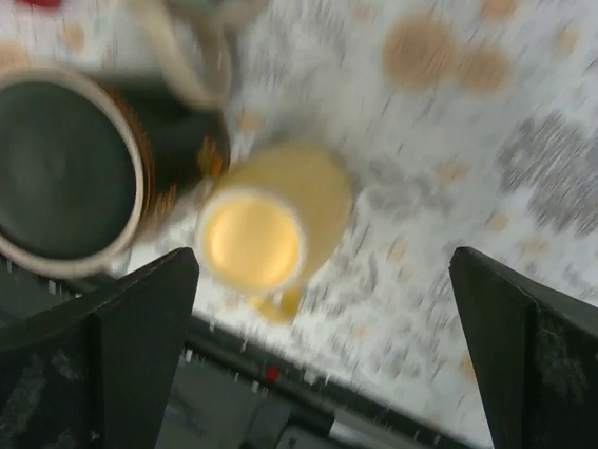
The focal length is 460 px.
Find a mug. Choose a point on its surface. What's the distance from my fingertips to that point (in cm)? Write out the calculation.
Where the fingertips would meet: pixel (323, 257), depth ~ 14.9 cm
Mug: pixel (83, 147), depth ~ 21.3 cm
Forward = object depth - fingertip depth = 21.3 - 14.9 = 6.4 cm
Right of the fingertips ~ -11.3 cm
Down from the fingertips ~ -4.3 cm
Total distance = sqrt(forward**2 + right**2 + down**2) = sqrt(6.4**2 + (-11.3)**2 + (-4.3)**2) = 13.7 cm
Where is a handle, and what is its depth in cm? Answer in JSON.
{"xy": [201, 92], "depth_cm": 25.2}
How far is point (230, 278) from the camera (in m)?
0.224
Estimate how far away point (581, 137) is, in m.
0.282
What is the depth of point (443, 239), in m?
0.309
